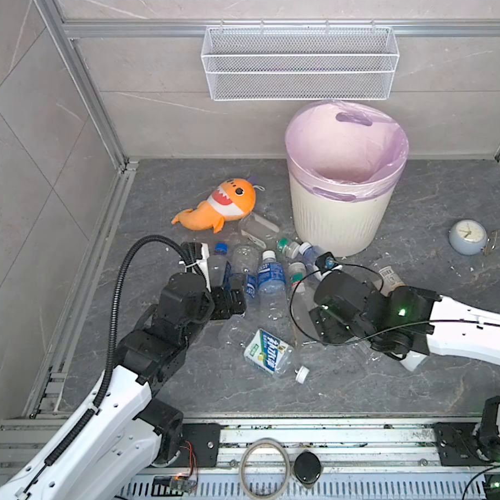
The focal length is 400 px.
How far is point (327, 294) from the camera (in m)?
0.572
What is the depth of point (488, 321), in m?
0.490
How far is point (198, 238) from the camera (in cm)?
104.6
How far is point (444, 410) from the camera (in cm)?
79.6
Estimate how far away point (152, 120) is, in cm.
115.0
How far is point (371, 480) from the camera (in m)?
0.722
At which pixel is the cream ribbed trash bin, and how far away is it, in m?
(341, 226), 0.888 m
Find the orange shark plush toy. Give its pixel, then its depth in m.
(232, 198), 1.021 m
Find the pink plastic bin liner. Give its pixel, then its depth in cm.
(344, 150), 101.4 cm
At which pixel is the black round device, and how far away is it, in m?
(307, 466), 0.646 m
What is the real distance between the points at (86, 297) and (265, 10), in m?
0.802
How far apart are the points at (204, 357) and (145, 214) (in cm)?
44.1
